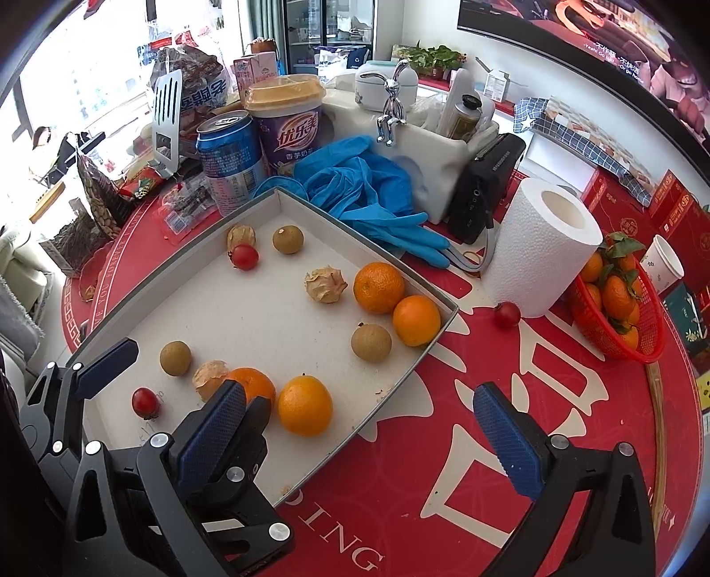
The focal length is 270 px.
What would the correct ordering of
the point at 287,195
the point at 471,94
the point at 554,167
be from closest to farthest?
1. the point at 471,94
2. the point at 287,195
3. the point at 554,167

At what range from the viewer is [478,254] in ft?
0.827

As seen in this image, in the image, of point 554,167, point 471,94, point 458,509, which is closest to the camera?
point 458,509

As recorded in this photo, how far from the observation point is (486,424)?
0.279 ft

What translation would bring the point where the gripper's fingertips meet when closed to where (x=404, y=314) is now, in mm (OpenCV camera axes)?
(30, -30, 52)

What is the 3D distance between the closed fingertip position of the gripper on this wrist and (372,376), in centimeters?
5.8

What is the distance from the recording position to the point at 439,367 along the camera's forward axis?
191 mm

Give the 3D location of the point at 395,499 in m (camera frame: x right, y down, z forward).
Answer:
(0.024, 0.125, 0.141)

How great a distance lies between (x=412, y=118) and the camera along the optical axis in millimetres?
195

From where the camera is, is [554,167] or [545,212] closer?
[545,212]

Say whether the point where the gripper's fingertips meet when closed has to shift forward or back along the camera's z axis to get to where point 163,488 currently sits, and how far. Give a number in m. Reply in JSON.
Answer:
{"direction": "back", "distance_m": 0.083}

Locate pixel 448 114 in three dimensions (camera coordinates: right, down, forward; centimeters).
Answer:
(7.5, -15.7, 17.8)

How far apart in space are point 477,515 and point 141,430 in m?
0.256

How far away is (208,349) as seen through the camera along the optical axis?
0.190m

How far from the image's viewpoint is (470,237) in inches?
9.70

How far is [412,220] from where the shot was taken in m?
0.213

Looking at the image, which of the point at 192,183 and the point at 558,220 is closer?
the point at 558,220

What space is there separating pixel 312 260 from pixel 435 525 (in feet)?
0.755

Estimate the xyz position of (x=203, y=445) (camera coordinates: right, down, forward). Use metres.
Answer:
(-0.050, 0.046, 0.070)

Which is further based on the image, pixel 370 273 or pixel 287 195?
pixel 287 195

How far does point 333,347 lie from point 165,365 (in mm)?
129

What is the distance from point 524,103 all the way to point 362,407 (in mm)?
1611

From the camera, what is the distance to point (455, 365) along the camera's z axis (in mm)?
192

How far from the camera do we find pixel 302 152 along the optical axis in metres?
0.246

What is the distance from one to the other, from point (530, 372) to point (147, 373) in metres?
0.317

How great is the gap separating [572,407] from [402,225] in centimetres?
21.8

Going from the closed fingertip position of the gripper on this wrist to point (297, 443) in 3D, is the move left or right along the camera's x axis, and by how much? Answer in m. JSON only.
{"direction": "left", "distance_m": 0.040}
